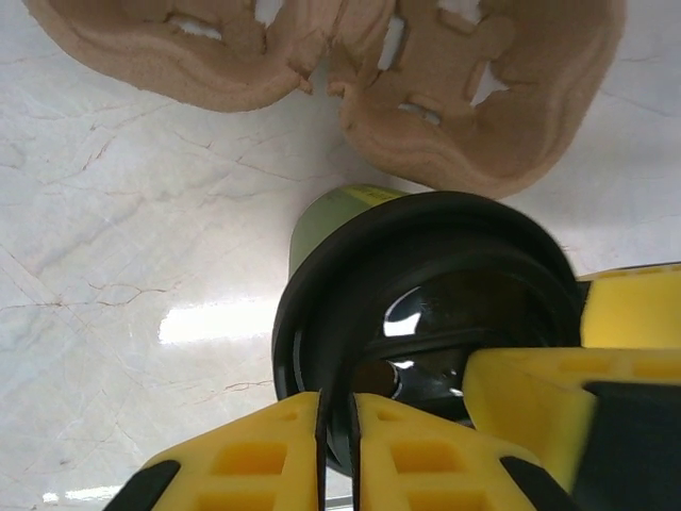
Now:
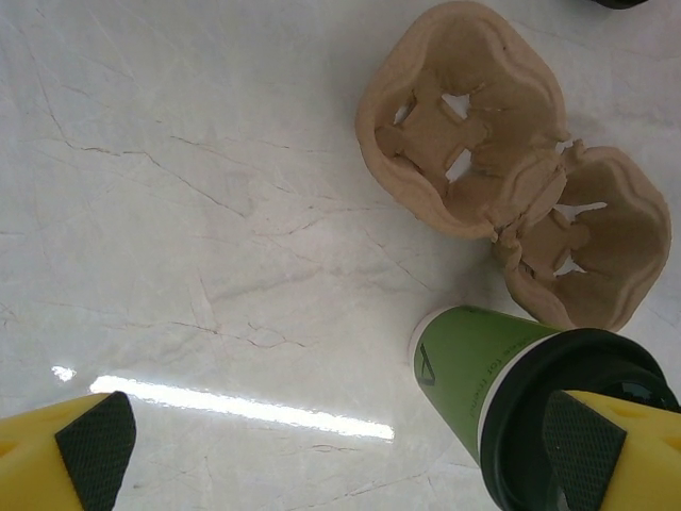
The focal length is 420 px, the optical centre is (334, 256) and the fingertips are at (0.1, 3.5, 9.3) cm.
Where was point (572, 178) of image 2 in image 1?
out of view
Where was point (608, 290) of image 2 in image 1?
[533, 107]
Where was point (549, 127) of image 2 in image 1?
out of view
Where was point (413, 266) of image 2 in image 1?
[260, 158]
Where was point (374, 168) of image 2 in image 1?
[70, 52]
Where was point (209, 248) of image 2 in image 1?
[1, 218]
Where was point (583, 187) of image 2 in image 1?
out of view
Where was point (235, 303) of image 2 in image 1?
[63, 268]
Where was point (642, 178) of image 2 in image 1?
out of view
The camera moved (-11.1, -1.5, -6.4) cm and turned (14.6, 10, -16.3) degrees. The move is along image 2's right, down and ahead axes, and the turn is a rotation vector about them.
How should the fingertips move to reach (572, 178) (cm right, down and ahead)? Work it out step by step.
Same point in image 1: out of view, so can't triangulate
Estimated depth ~ 24.8 cm
Right of the camera ~ 14.3 cm
Down from the camera ~ -4.7 cm
From the fingertips = (right, down, depth) - fingertips = (14.3, -4.7, 24.8) - (0.1, 3.5, 9.3) = (14.2, -8.2, 15.5) cm
Would the fingertips close on that exact spot? no
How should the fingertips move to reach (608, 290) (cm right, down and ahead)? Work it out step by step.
Same point in image 1: (533, 107)
Lens distortion: small
With the camera's turn undone = (533, 107) rotated by (-14.6, -10, 16.3) degrees = (460, 269)
Shift in x = 460 - 608 = -148 px
Pixels from centre = 460 - 334 = 126 px
Depth = (focal length * move right - pixels from centre * move ahead) / shift = (420 * (-11.1) - 126 * (-6.4)) / (-148) = (-4662 - (-806.4)) / (-148) = -3855.6 / (-148) = 26.1 cm
Right of the camera ~ 17.3 cm
Down from the camera ~ 2.1 cm
From the fingertips = (right, down, depth) - fingertips = (17.3, 2.1, 26.1) - (0.1, 3.5, 9.3) = (17.2, -1.4, 16.8) cm
Would the fingertips close on that exact spot? no
